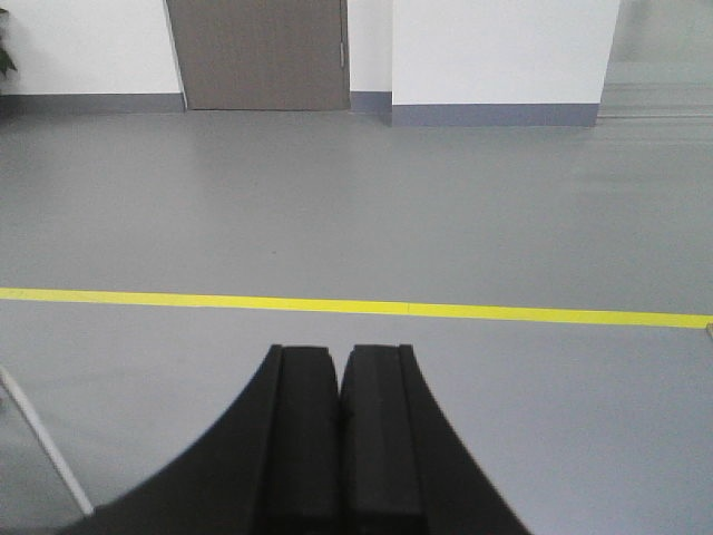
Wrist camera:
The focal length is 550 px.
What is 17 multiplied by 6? 102
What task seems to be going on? No clear task; the gripper isn't handling anything
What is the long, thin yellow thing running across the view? It is a yellow line marked on the floor.
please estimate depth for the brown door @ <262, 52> 9.6 feet.
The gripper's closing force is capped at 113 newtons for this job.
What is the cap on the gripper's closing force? 113 newtons
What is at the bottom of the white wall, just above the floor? A grey-blue baseboard runs along the bottom of the white wall.
